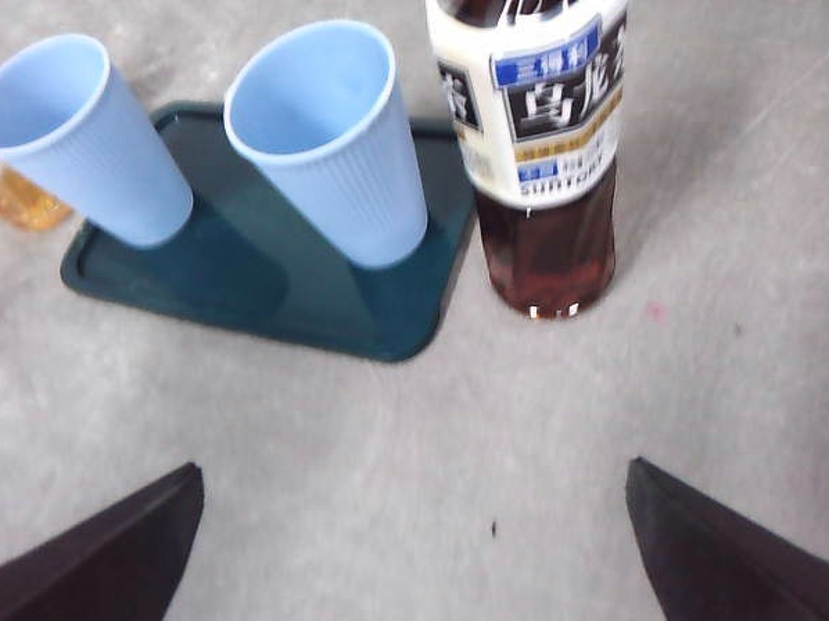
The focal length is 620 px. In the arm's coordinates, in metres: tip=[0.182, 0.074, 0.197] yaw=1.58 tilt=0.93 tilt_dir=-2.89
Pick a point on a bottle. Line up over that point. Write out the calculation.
Bottle: pixel (531, 68)
Spot straight below the gripper: (539, 597)
Error right in the image ≈ 0.031 m
Error up in the image ≈ 0.123 m
Image right, in the arm's axes = (cos(yaw), sin(yaw)) = (cos(1.58), sin(1.58)) = (-0.009, 1.000)
Image up, in the arm's axes = (-sin(yaw), cos(yaw)) = (-1.000, -0.009)
Move = error right × image right + error up × image up = 0.031 × (-0.009, 1.000) + 0.123 × (-1.000, -0.009) = (-0.123, 0.030) m
Goal = tip + move = (0.182, 0.074) + (-0.123, 0.030) = (0.059, 0.104) m
Distance to move = √((-0.123)² + 0.030²) = 0.127 m
Lined up already (within 0.02 m)? 0.127 ≥ 0.02, so no
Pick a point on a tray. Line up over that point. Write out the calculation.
Tray: pixel (247, 266)
Spot straight below the gripper: (539, 597)
Error right in the image ≈ -0.158 m
Error up in the image ≈ 0.190 m
Image right, in the arm's axes = (cos(yaw), sin(yaw)) = (cos(1.58), sin(1.58)) = (-0.009, 1.000)
Image up, in the arm's axes = (-sin(yaw), cos(yaw)) = (-1.000, -0.009)
Move = error right × image right + error up × image up = -0.158 × (-0.009, 1.000) + 0.190 × (-1.000, -0.009) = (-0.189, -0.160) m
Goal = tip + move = (0.182, 0.074) + (-0.189, -0.160) = (-0.007, -0.086) m
Distance to move = √((-0.189)² + (-0.160)²) = 0.248 m
Lined up already (within 0.02 m)? 0.248 ≥ 0.02, so no
